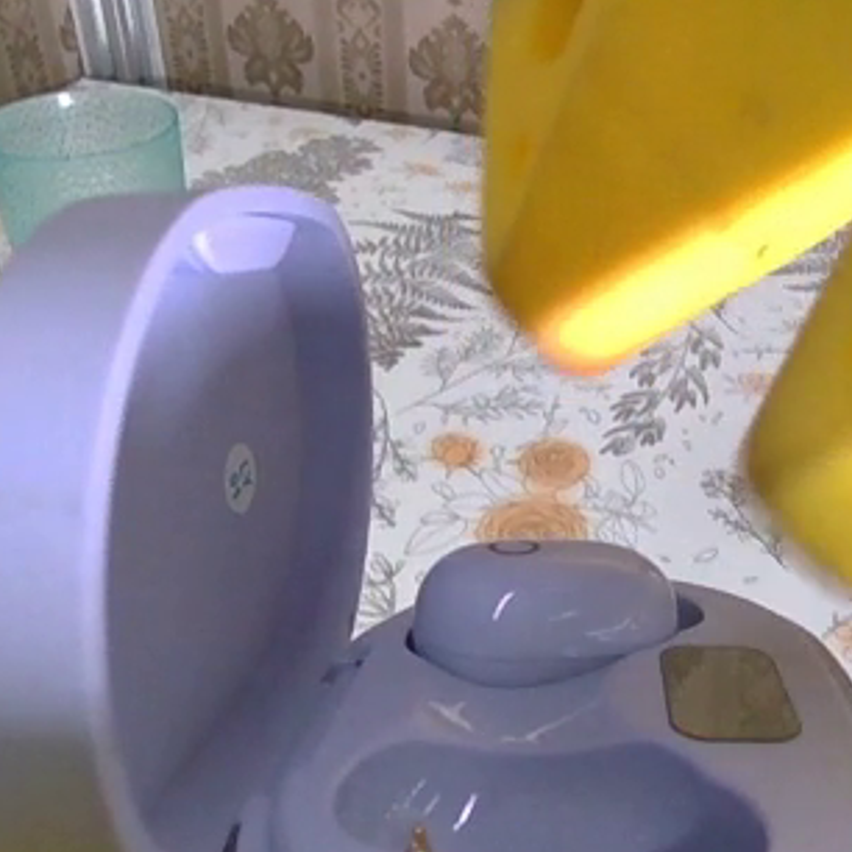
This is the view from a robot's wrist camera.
If arms enter from the left and right edges of the photo and the nearer arm always does the grasp, should the right arm take the teal cup?
No.
Tap the earbud at <513, 613> on its side nearest the hinged lid. Does it scoot right or left as the camera sees it?
Right.
A vertical line sweeps across the photo from right to left. Which does it reach last, the hinged lid or the earbud at <513, 613>?
The hinged lid.
In a depth visualization where nearer surfaces are drawn brighter, which would appear darker, the teal cup or the earbud at <513, 613>?
The teal cup.
If this were one lens of a stereo pair, which would show the larger disparity between left and right images: the hinged lid or the teal cup?
The hinged lid.
